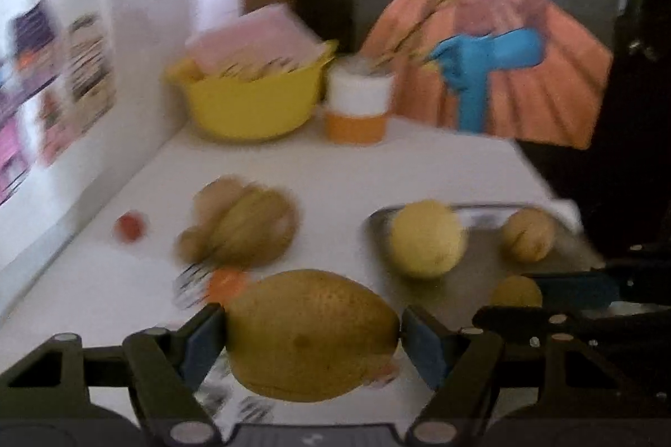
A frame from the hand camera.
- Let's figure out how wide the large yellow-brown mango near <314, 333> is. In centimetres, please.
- Around 6.2 centimetres.
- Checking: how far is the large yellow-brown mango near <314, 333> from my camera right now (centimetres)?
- Around 13.2 centimetres.
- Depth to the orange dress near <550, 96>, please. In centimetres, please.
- Around 78.4 centimetres.
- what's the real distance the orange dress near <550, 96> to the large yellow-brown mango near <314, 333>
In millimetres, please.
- Around 885 millimetres.
